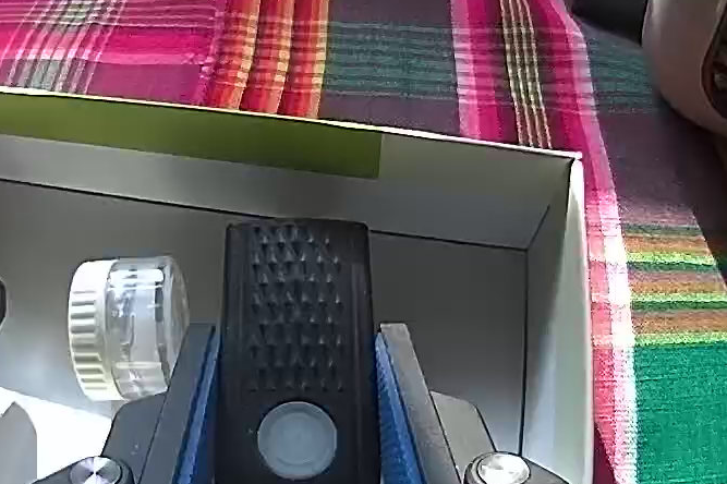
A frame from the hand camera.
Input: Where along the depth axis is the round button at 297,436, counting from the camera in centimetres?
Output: I'd say 10.2 cm.
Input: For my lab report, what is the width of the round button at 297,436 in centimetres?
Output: About 1.3 cm, judging by the image.
